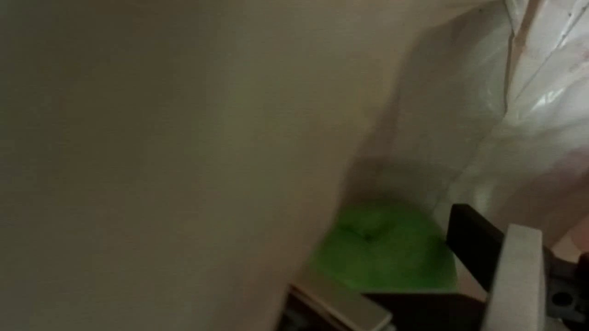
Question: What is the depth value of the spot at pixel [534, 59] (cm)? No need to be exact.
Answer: approximately 15 cm

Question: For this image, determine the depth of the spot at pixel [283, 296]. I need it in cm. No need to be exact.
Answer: approximately 9 cm

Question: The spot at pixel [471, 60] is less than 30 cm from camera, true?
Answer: yep

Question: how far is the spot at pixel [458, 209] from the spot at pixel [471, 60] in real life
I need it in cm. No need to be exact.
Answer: approximately 7 cm

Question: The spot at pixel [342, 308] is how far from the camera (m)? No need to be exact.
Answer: approximately 0.08 m

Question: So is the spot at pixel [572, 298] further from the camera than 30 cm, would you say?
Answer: nope

